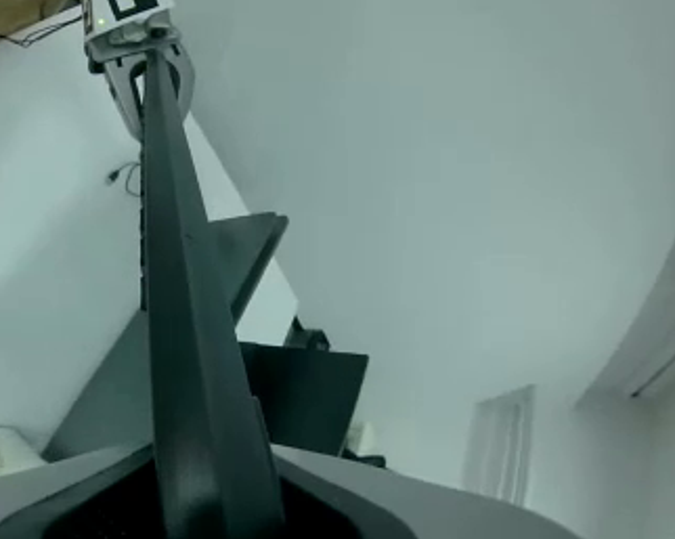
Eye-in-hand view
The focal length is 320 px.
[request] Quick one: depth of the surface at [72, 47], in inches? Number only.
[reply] 15.9
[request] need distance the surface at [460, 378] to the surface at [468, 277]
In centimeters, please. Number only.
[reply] 134.3
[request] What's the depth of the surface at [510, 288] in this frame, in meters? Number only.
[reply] 1.908
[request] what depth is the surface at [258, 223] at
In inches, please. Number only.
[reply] 26.0
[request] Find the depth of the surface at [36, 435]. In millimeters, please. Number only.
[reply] 347
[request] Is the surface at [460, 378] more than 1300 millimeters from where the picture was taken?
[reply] Yes.
